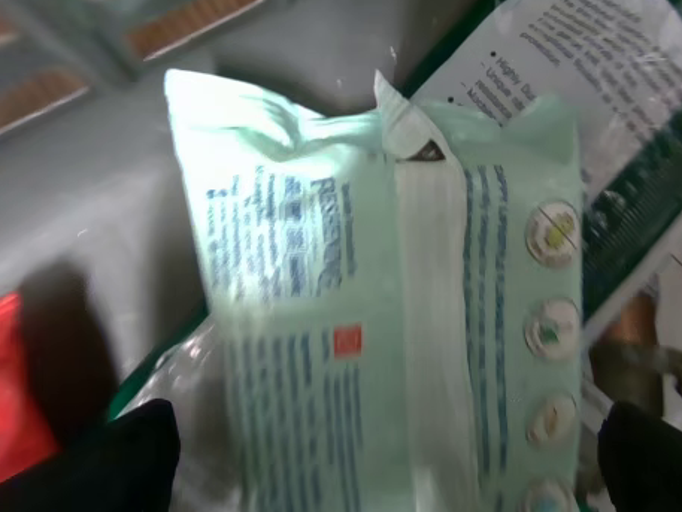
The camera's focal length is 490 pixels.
Query: Please tell me whether the spot at 533,23 or the spot at 500,290 is farther from the camera.
Result: The spot at 533,23.
Query: Is the spot at 676,360 further away from the camera than the spot at 369,311?
Result: Yes.
Query: Any idea how far the spot at 536,369 is from the spot at 676,360?
Result: Approximately 6 cm.
Query: Which is at less depth: the spot at 536,369 or the spot at 681,117?
Result: The spot at 536,369.
Query: Any idea how far the spot at 369,311 is from the spot at 533,23?
Result: Approximately 8 cm.
Query: Report the depth value at the spot at 88,151.
Result: Approximately 10 cm.
Query: What's the length of the vector from the spot at 500,290 to the spot at 681,117?
Result: Approximately 7 cm.
